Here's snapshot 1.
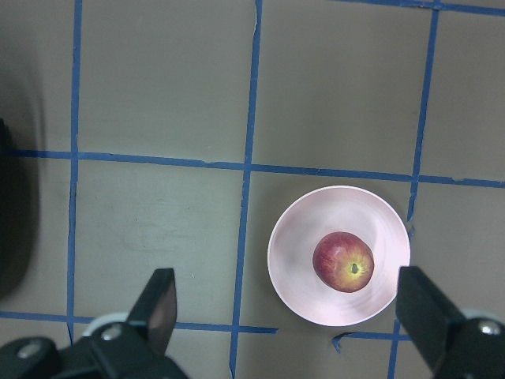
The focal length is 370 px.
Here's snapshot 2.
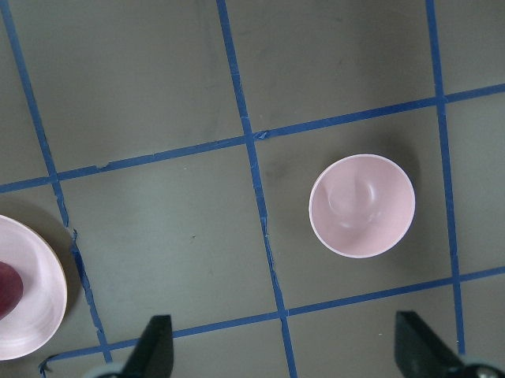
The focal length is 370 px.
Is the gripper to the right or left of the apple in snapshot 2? right
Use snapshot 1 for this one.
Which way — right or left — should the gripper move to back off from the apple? left
